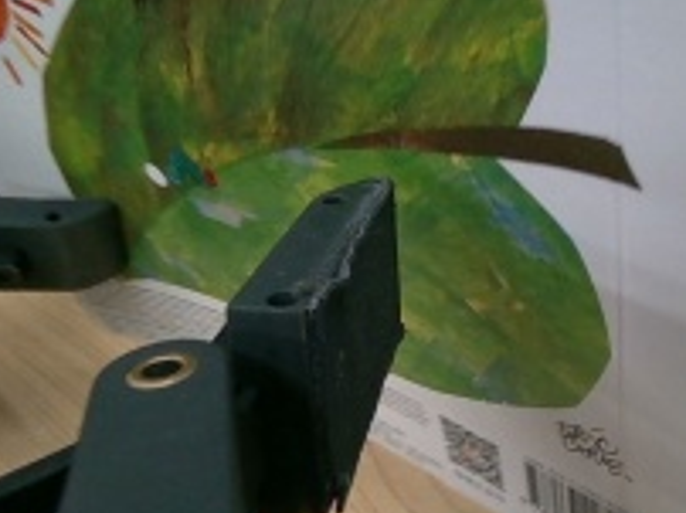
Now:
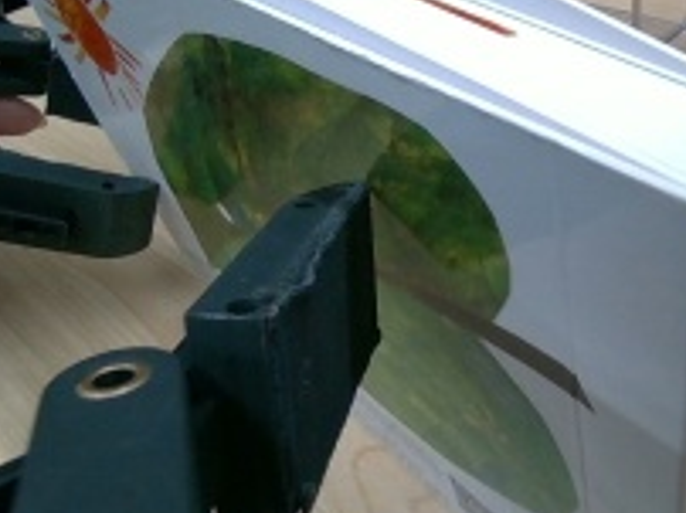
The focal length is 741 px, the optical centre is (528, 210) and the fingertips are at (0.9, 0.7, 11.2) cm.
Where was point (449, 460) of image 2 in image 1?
[443, 391]
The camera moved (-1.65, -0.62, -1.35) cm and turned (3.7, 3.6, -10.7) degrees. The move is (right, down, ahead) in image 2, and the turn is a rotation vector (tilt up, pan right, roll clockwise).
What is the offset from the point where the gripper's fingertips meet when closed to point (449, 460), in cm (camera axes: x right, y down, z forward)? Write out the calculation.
Match in image 1: (443, 391)
Lens distortion: small
Without the rotation = (443, 391) rotated by (-3.7, -3.6, 10.7) degrees = (356, 421)
Shift in x = 356 - 449 = -93 px
Pixels from centre = 356 - 528 = -172 px
Depth = (focal length * move right - pixels from centre * move ahead) / shift = (741 * (-1.65) - (-172) * (-1.35)) / (-93) = (-1222.65 - 232.2) / (-93) = -1454.85 / (-93) = 15.6 cm
Right of the camera = (x - centre x) * depth / focal length = (449 - 528) * 15.6 / 741 = -1.7 cm
Down from the camera = (y - centre y) * depth / focal length = (460 - 210) * 15.6 / 741 = 5.3 cm
Offset = (right, down, depth) - fingertips = (-1.7, 5.3, 15.6) - (0.9, 0.7, 11.2) = (-2.6, 4.6, 4.4) cm
Between the fingers? no
